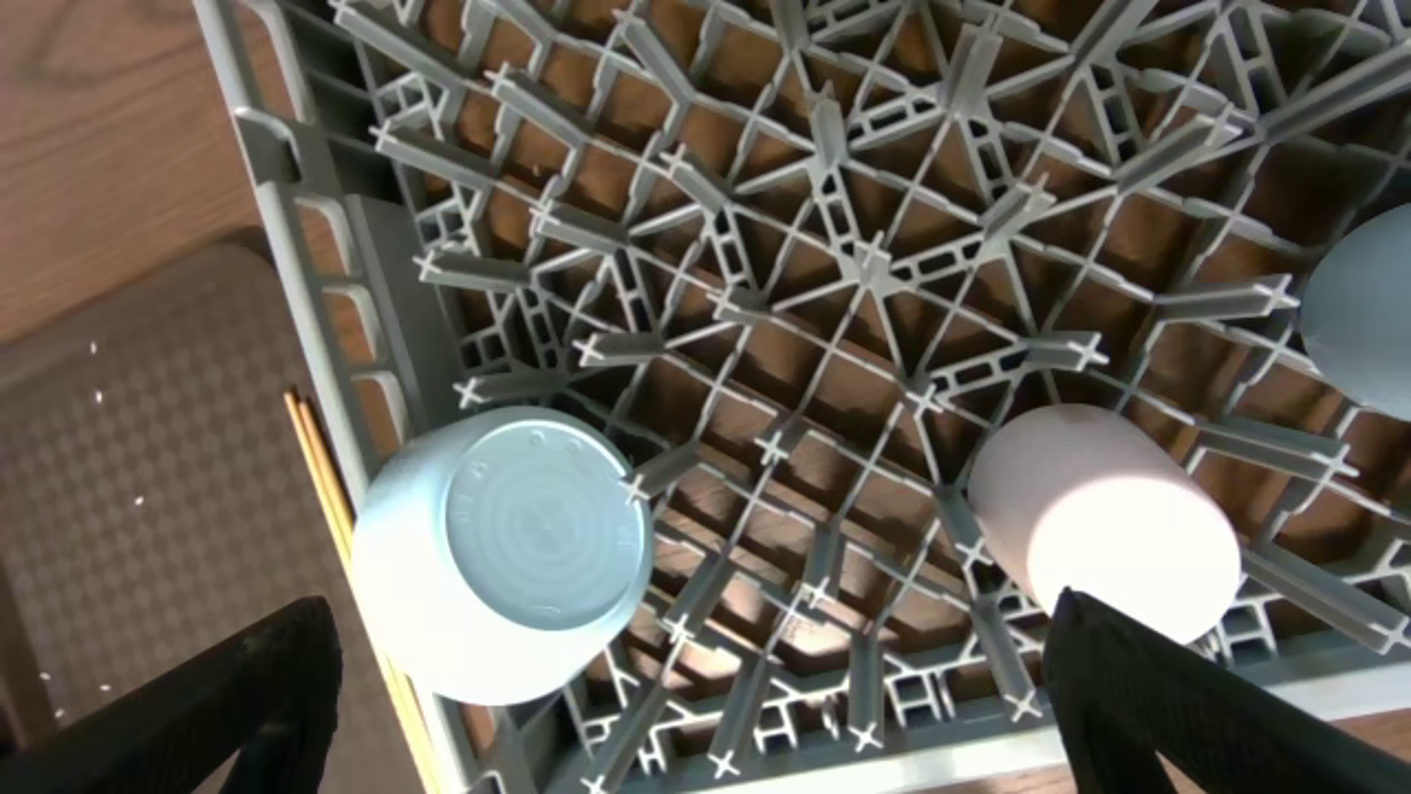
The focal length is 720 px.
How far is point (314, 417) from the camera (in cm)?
39.3
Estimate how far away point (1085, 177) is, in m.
0.292
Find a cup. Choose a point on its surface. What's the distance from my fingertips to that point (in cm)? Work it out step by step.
Where the fingertips would meet: pixel (696, 656), depth ≈ 9.5 cm
Cup: pixel (1105, 528), depth ≈ 20.9 cm
Ahead = object depth - fingertip depth = 20.9 - 9.5 = 11.4 cm
Right of the fingertips ≈ 12.0 cm
Down from the fingertips ≈ 0.5 cm
Total distance = √(ahead² + right² + down²) = √(11.4² + 12.0² + 0.5²) = 16.6 cm
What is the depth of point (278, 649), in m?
0.078
